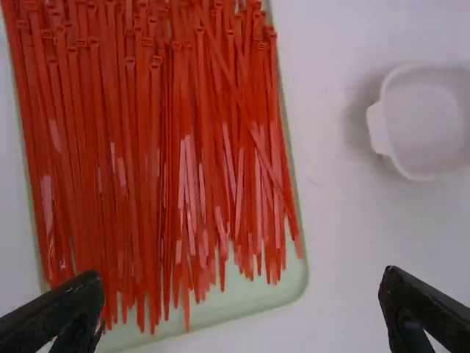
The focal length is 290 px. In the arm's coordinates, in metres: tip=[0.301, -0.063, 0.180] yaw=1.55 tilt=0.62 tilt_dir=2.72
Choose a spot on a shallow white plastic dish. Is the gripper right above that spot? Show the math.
Shallow white plastic dish: pixel (418, 121)
Where the gripper would land: (187, 235)
Error right in the image ≈ 0.318 m
Error up in the image ≈ 0.148 m
Image right, in the arm's axes = (cos(yaw), sin(yaw)) = (cos(1.55), sin(1.55)) = (0.021, 1.000)
Image up, in the arm's axes = (-sin(yaw), cos(yaw)) = (-1.000, 0.021)
Move = error right * image right + error up * image up = 0.318 * (0.021, 1.000) + 0.148 * (-1.000, 0.021) = (-0.141, 0.321) m
Target = tip + move = (0.301, -0.063) + (-0.141, 0.321) = (0.160, 0.258) m
Length of the move = sqrt((-0.141)^2 + 0.321^2) = 0.351 m
Lined up (within 0.02 m)? 0.351 >= 0.02, so no
